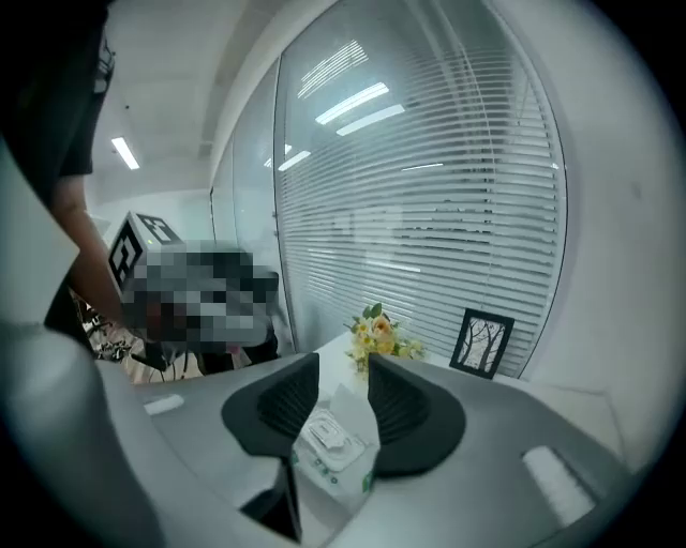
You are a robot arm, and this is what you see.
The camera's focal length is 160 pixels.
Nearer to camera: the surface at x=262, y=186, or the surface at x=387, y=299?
the surface at x=387, y=299
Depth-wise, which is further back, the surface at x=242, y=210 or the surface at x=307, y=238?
the surface at x=242, y=210
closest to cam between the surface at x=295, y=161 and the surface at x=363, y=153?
the surface at x=363, y=153
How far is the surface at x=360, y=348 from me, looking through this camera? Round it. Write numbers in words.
thirty-six centimetres
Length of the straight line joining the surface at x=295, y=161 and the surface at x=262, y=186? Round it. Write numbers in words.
forty-two centimetres
